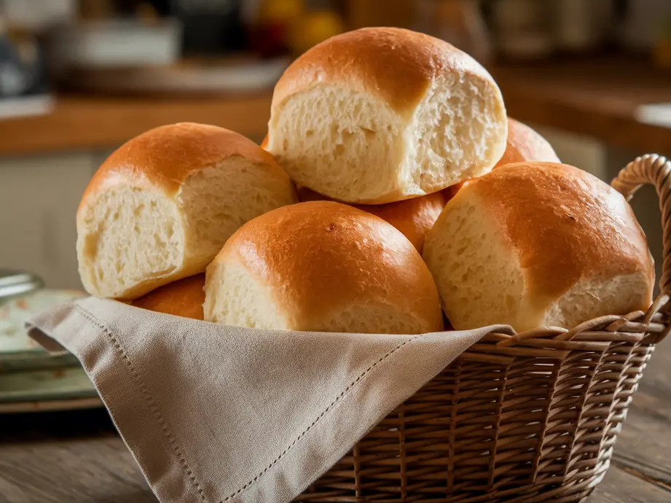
Question: Estimate depth: the golden brown dinner roll located at 385,117. Give it in cm.
Answer: 68.4

Question: Quick one: depth of the wicker basket? Give it in cm.
Answer: 64.3

Question: What's the camera depth reading for the kitchen towel? Give it in cm.
Answer: 63.6

Question: Could you estimate how far the spot at 148,267 is from the camera? Give it in cm.
Answer: 68.0

Question: Compute the depth of the spot at 440,427 in camera coordinates. Give it in cm.
Answer: 63.8

